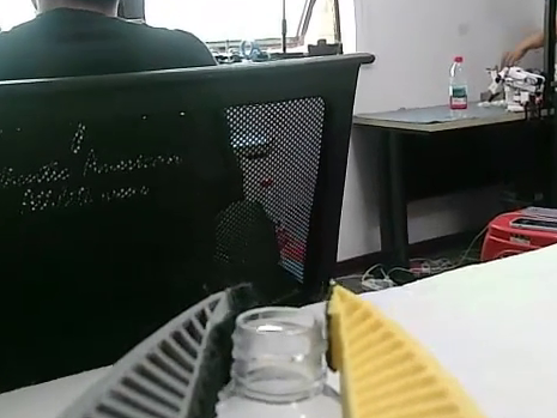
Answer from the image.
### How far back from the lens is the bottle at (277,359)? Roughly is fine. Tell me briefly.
Along the camera's viewing axis, the bottle at (277,359) is 12 cm out.

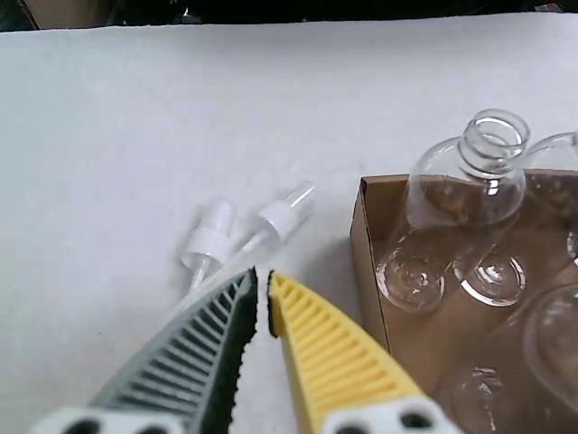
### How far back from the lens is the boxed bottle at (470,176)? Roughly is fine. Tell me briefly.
Along the camera's viewing axis, the boxed bottle at (470,176) is 16 cm out.

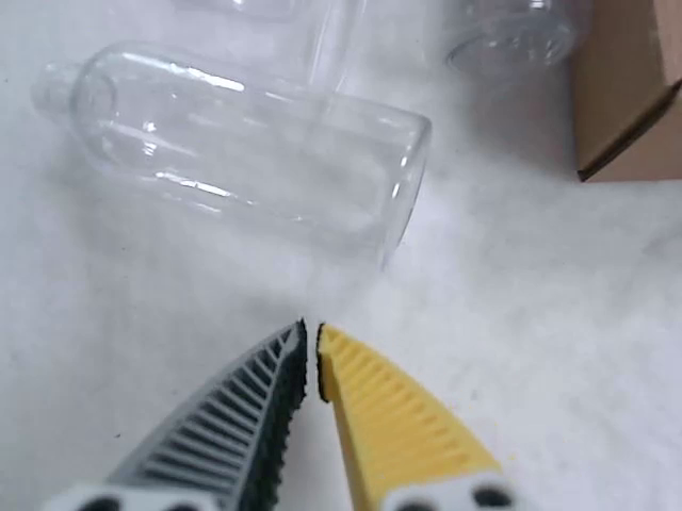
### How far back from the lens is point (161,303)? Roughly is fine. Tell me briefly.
Along the camera's viewing axis, point (161,303) is 16 cm out.

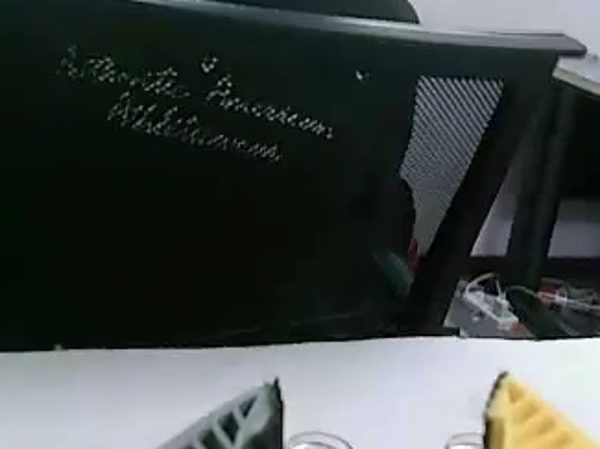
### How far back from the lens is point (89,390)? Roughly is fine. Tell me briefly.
Along the camera's viewing axis, point (89,390) is 43 cm out.

